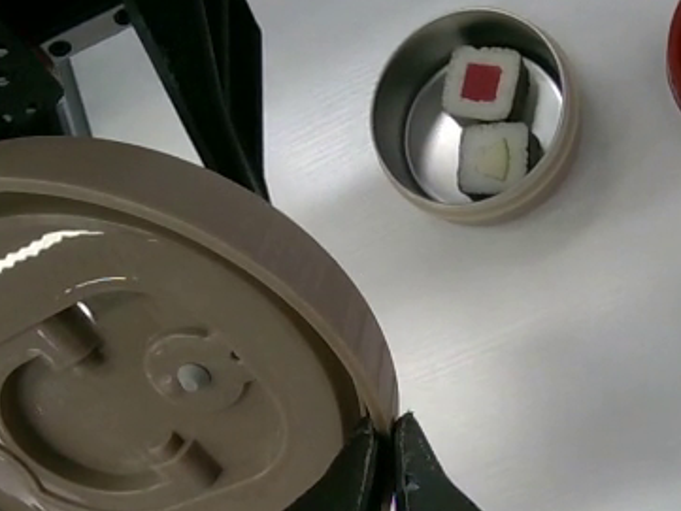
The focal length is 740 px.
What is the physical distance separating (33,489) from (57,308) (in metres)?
0.049

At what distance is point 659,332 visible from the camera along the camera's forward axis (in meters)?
0.391

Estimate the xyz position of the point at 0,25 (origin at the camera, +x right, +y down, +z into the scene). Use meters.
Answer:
(-0.082, -0.055, 0.192)

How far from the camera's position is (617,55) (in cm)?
42.2

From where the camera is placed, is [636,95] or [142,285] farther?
[636,95]

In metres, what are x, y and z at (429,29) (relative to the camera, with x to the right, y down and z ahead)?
(0.050, -0.126, 0.423)

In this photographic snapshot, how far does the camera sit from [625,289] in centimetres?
40.2

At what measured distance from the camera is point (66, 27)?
208 millimetres

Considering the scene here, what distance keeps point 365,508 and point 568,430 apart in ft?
1.113

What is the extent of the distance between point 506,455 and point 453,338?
7.6 cm

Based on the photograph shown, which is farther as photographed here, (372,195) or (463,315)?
(372,195)

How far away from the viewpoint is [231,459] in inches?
6.13

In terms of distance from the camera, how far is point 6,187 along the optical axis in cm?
12.2

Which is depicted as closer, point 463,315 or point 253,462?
point 253,462

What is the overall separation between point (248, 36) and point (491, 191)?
8.94 inches

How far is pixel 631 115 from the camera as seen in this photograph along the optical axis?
0.414 meters

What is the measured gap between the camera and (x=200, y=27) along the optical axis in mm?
167

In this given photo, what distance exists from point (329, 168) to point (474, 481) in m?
0.218

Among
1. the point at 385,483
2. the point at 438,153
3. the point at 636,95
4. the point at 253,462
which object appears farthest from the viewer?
the point at 438,153

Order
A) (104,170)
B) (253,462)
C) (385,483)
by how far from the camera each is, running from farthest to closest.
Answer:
(253,462) → (104,170) → (385,483)

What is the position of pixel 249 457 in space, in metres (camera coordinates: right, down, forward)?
(-0.019, 0.043, 0.155)

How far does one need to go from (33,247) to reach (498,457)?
0.342 metres

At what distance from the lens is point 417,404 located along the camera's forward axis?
44.4 cm
